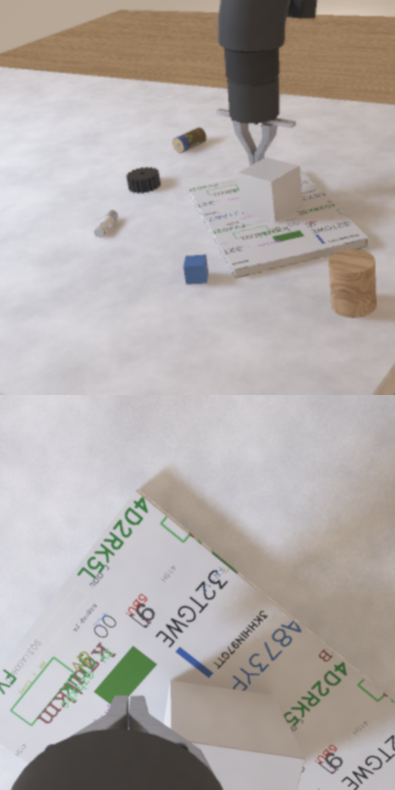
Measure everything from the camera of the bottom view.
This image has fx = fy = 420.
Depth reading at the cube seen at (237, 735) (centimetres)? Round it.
~18 centimeters
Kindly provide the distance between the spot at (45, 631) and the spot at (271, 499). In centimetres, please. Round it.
~13 centimeters
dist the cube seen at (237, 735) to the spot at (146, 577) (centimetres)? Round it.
~8 centimeters
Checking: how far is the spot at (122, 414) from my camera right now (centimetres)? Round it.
~20 centimeters
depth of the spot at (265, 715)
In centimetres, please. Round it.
~20 centimeters
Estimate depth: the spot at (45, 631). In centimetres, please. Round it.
~21 centimeters
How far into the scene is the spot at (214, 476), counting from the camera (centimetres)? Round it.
~21 centimeters
